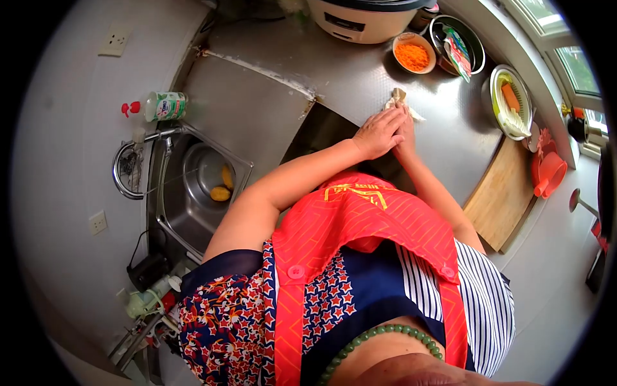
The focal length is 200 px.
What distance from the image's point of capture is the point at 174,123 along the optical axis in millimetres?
606

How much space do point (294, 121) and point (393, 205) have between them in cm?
39.5

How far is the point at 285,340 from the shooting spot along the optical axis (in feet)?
0.414

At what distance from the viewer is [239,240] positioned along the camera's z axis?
22.8 cm

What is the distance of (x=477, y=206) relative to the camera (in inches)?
19.84

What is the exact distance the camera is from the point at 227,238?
0.752 ft

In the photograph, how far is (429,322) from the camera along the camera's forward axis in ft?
0.404

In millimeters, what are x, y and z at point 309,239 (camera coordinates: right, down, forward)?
(-4, 53, 218)

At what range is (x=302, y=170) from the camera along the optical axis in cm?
34.6

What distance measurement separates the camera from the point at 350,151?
15.54 inches

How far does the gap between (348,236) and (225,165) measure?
29.76 inches

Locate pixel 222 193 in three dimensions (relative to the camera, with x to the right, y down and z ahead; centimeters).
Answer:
(-41.9, 0.4, 84.0)

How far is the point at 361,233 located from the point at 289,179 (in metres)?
0.204

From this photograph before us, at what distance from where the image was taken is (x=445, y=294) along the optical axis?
14.6 cm

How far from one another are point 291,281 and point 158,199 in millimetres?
955

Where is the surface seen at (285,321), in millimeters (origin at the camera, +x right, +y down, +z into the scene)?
(-23, 109, 140)
